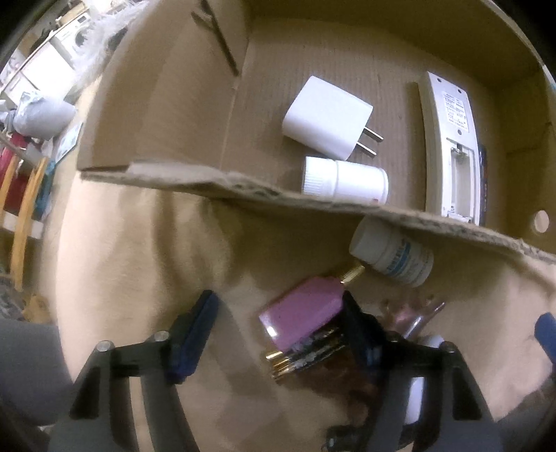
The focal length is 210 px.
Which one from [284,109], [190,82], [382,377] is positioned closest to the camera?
[382,377]

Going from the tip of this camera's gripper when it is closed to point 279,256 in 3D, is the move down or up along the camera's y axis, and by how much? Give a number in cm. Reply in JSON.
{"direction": "up", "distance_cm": 2.4}

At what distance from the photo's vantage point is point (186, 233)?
118 millimetres

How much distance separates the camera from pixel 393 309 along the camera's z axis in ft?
0.342

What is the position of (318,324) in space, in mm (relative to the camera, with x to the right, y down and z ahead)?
(21, 43, 99)

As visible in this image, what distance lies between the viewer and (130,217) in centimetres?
12.2

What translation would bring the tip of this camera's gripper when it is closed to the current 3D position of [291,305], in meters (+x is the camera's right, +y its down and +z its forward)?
(0.008, -0.001, -0.028)

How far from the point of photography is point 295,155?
0.401ft

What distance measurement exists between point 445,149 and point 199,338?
175 millimetres

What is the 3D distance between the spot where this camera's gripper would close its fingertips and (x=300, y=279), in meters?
0.027

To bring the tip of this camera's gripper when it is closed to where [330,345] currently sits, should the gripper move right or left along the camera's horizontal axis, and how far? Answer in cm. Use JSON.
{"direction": "right", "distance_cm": 3.0}

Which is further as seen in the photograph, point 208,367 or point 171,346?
point 208,367

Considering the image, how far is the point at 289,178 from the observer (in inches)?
4.81

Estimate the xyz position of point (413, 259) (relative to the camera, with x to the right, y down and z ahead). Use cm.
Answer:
(6.9, 1.1, 9.1)

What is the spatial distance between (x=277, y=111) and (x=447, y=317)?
177mm

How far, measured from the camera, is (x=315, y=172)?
101 millimetres

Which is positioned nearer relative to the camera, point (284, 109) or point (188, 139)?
point (188, 139)

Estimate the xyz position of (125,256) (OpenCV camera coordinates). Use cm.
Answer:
(-9.9, 1.3, 11.6)

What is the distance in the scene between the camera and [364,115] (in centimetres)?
9.6

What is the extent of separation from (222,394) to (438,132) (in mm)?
208

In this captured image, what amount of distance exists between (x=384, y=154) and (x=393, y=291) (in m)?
0.085

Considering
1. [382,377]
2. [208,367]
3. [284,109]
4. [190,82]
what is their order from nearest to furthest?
[382,377] < [190,82] < [208,367] < [284,109]

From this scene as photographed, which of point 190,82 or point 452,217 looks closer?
point 190,82

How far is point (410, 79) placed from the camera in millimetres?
110

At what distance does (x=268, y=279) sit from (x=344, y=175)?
6.6 cm

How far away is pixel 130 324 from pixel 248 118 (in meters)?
0.155

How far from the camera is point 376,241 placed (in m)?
0.096
